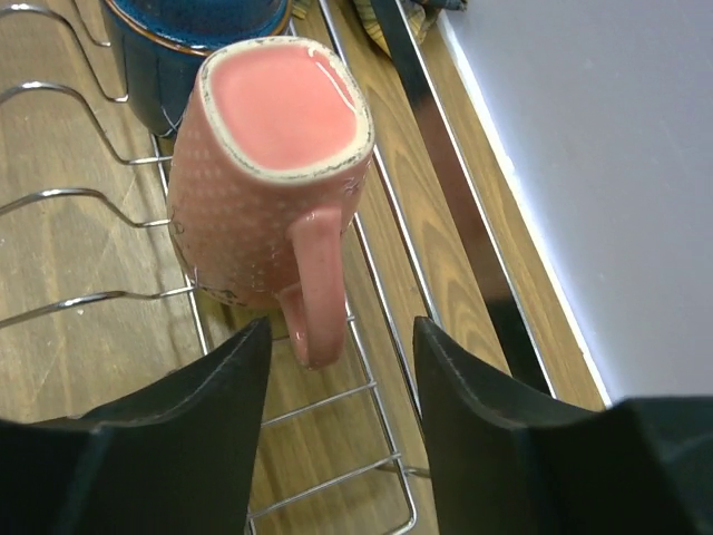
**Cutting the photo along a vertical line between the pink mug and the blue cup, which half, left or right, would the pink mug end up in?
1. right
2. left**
1. right

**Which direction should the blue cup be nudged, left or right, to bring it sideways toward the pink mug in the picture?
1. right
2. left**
1. right

